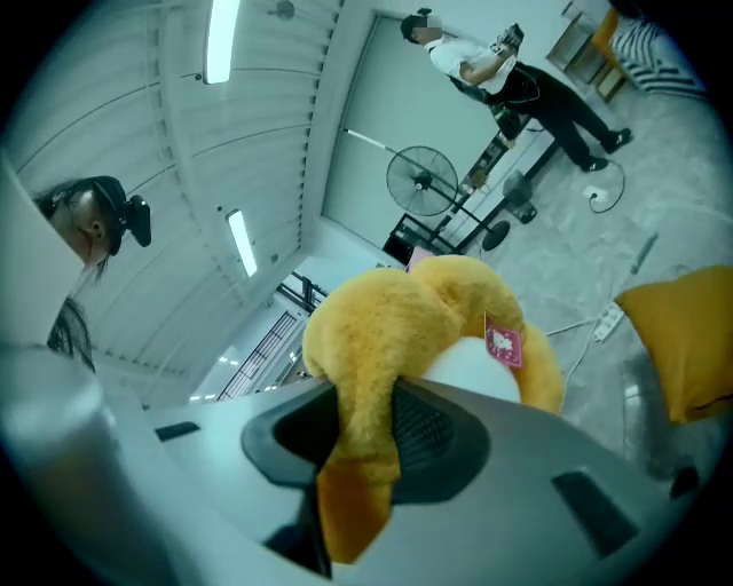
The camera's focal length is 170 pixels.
<question>Compute the norm of the vector from the surface at (488, 153) to the surface at (367, 205). A rough figure will do. Answer in a sentence.</question>
<answer>Taking depth into account, the surface at (488, 153) and the surface at (367, 205) are 2.0 m apart.</answer>
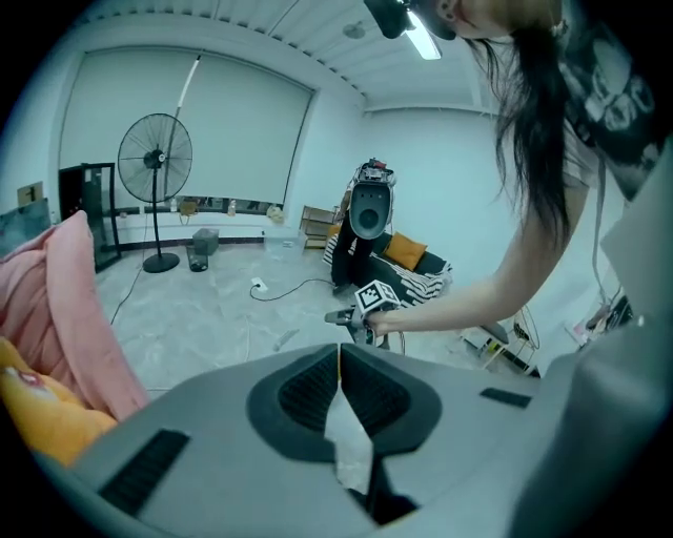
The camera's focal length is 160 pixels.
<question>Compute the norm of the vector from the surface at (401, 250) to the surface at (210, 272). A rough figure will do. Answer in a sentence.</question>
<answer>Taking depth into account, the surface at (401, 250) and the surface at (210, 272) are 2.2 m apart.</answer>
